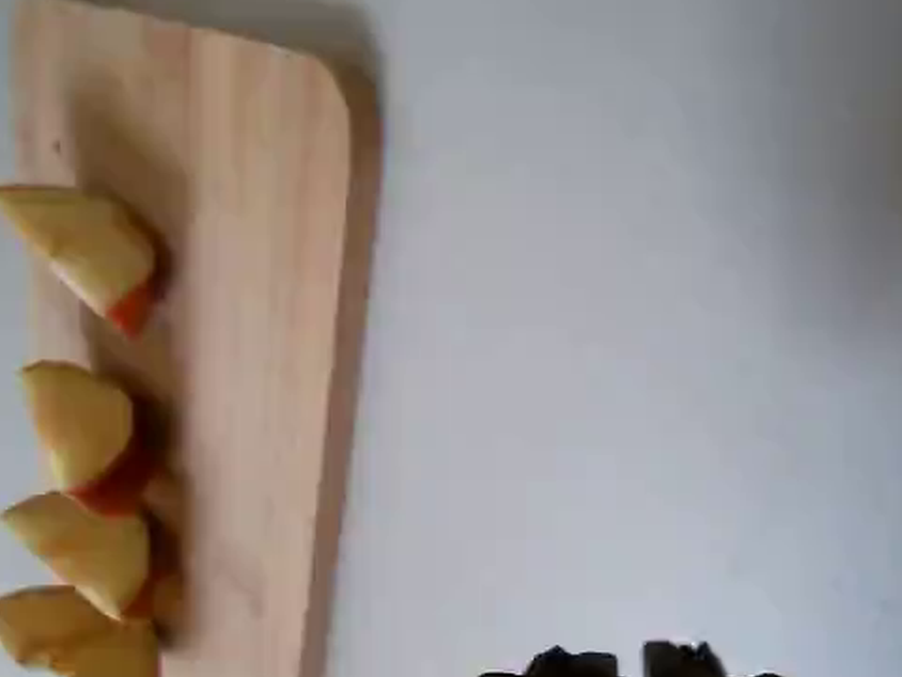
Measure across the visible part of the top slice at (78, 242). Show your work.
True size ≈ 2.8 cm
Opposite edges: (52, 269), (121, 200)
Size in pixels = √((121 − 52)² + (269 − 200)²) = 98 px
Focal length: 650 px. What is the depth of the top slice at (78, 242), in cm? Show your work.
Distance from the camera = focal length × true size ÷ size in pixels = 650 × 2.8 ÷ 98 = 18.6 cm
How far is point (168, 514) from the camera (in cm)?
22.6
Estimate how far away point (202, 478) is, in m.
0.209
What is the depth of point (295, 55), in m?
0.143
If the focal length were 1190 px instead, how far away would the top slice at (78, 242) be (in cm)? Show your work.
Distance from the camera = focal length × true size ÷ size in pixels = 1190 × 2.8 ÷ 98 = 34.0 cm
